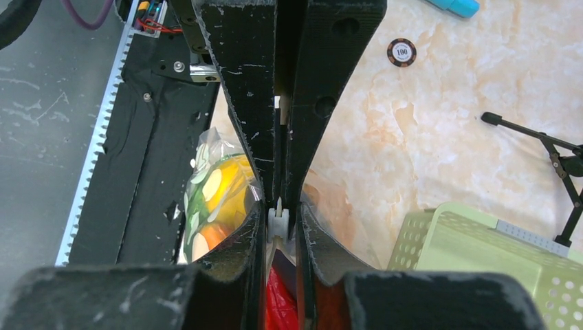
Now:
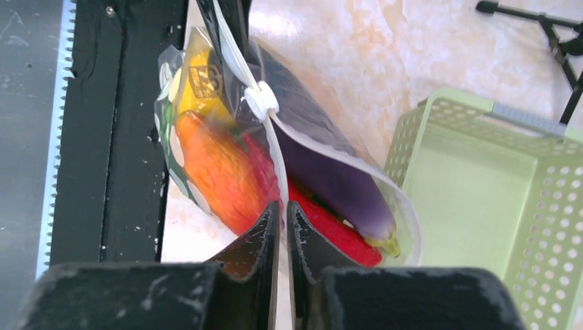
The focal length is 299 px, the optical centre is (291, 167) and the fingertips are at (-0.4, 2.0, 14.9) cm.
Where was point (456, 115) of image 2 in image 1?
[461, 223]
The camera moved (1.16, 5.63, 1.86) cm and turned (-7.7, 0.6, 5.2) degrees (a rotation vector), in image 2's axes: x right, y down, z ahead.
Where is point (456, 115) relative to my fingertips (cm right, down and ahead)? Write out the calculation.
In image 1: (461, 223)
Lens distortion: small
Corrected for the turn = (461, 223) rotated by (7.7, -0.6, -5.2) degrees = (457, 167)
Shift in y = 167 − 115 = 52 px
Pixels from centre = 167 − 167 = 0 px
Depth = (focal length × move down − pixels from centre × move ahead) / shift = (299 × 5.63 − 0 × 1.86) / 52 = (1683.37 − 0) / 52 = 1683.37 / 52 = 32.4 cm
Right of the camera ≈ 18.2 cm
Down from the camera ≈ -5.7 cm
From the fingertips = (right, down, depth) − fingertips = (18.2, -5.7, 32.4) − (-0.4, 2.0, 14.9) = (18.6, -7.7, 17.5) cm
Is that point where the fingertips would close? no
